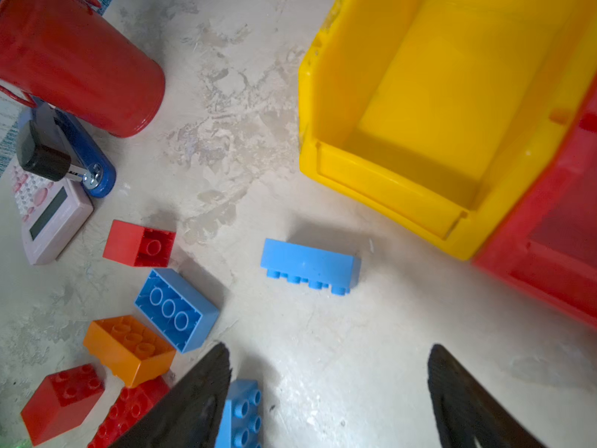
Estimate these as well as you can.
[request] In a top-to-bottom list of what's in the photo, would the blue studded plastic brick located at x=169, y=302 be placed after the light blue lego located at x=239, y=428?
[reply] No
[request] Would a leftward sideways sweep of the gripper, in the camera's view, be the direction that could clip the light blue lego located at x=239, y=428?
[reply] Yes
